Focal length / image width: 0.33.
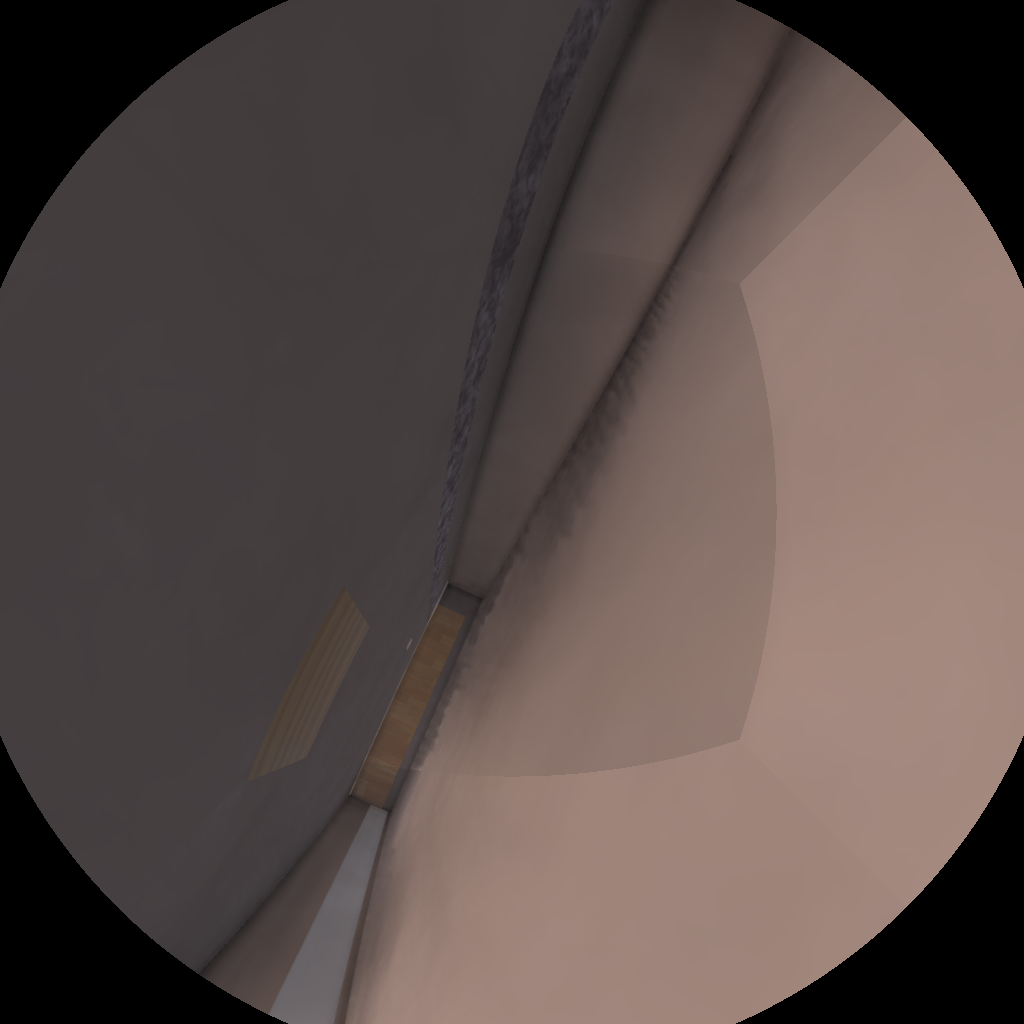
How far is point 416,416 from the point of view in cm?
48.4

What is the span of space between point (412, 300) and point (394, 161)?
0.16 m

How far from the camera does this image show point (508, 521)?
5.330ft

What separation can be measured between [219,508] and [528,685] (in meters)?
0.38

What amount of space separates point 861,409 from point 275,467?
364mm

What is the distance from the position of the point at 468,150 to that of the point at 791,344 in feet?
1.11

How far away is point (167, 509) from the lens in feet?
0.41

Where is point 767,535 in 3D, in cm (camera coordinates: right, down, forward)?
(12.1, 1.1, 12.7)

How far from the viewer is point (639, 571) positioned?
0.25 meters

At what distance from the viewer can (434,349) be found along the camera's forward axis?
42.2 centimetres

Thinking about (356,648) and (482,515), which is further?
(482,515)

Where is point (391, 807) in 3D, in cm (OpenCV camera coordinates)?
(-80.9, 198.5, 154.1)

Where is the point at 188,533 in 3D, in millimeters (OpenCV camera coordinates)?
(-210, 14, 147)

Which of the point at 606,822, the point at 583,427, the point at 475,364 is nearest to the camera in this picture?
the point at 606,822

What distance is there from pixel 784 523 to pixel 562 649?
274 millimetres

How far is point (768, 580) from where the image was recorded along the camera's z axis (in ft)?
0.38

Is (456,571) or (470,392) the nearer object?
(470,392)

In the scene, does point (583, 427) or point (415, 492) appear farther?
point (583, 427)

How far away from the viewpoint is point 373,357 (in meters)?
0.29

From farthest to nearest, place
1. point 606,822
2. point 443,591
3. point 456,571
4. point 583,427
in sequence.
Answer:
point 443,591, point 456,571, point 583,427, point 606,822

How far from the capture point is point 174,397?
0.343ft

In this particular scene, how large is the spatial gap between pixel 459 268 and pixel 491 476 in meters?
1.07

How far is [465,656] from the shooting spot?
162.4cm
